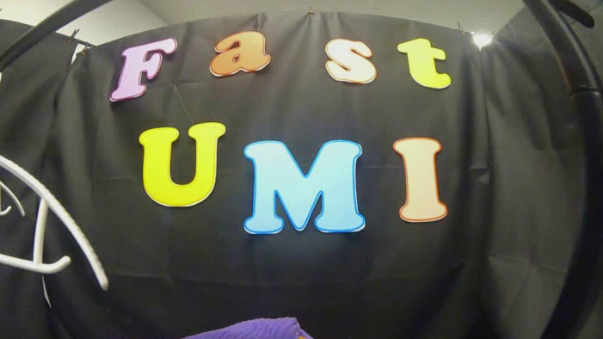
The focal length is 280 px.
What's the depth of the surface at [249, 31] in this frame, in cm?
The distance from the camera to the surface at [249, 31] is 102.5 cm.
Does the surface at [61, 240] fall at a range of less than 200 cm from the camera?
Yes.
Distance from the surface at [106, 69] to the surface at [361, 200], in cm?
Measured point to point, the surface at [361, 200] and the surface at [106, 69] are 130.8 cm apart.
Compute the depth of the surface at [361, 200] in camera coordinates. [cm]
The surface at [361, 200] has a depth from the camera of 87.8 cm.
